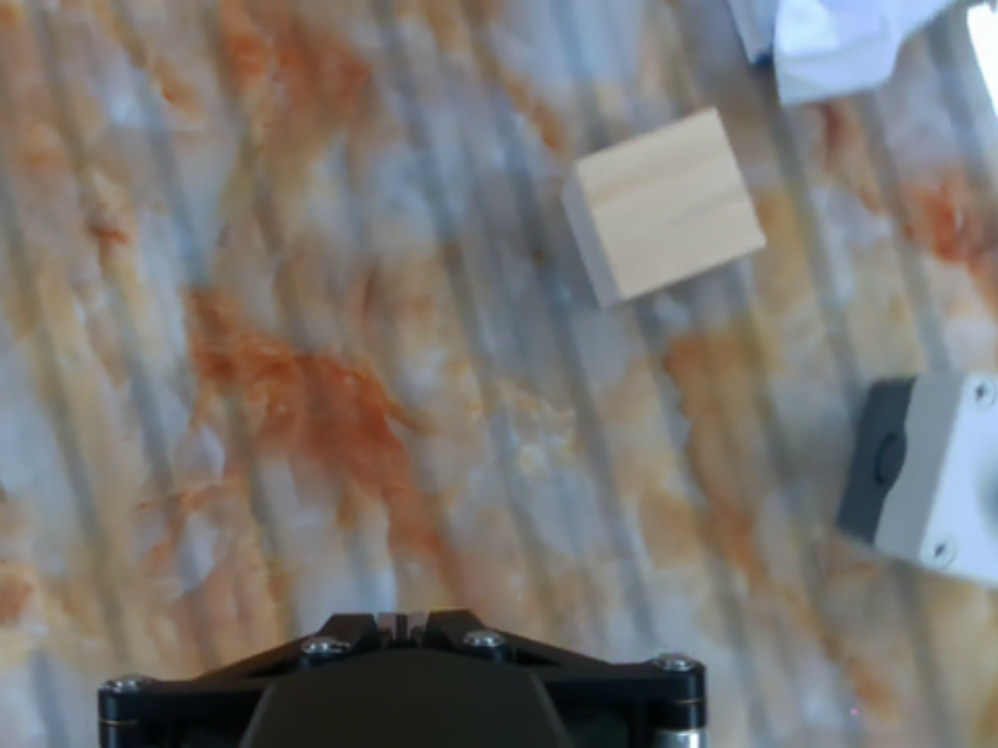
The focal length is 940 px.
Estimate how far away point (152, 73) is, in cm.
45.1
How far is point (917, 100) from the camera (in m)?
0.433
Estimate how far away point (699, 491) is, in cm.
43.6
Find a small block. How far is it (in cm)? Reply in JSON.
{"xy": [662, 215], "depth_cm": 38.1}
